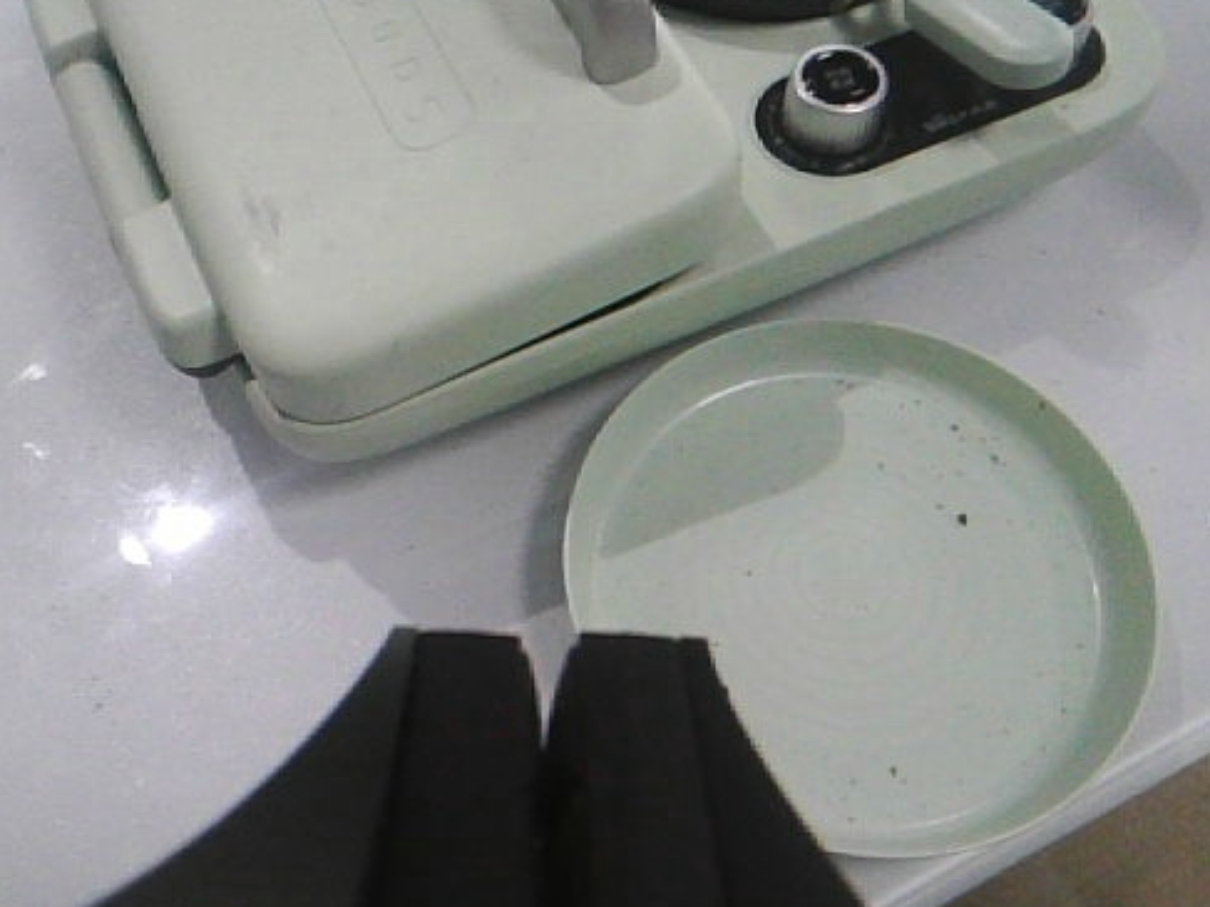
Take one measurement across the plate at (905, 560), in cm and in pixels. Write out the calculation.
Physical size ≈ 18.2 cm
Edges: (657, 374), (1099, 767)
Size in pixels = √((1099 − 657)² + (767 − 374)²) = 591 px
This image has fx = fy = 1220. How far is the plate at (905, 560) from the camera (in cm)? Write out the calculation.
Distance from the camera = focal length × physical size ÷ size in pixels = 1220 × 18.2 ÷ 591 = 37.6 cm
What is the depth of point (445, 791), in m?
0.091
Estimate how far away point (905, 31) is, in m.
0.448
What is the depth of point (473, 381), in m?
0.379
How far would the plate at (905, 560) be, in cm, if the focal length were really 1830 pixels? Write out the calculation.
Distance from the camera = focal length × physical size ÷ size in pixels = 1830 × 18.2 ÷ 591 = 56.4 cm
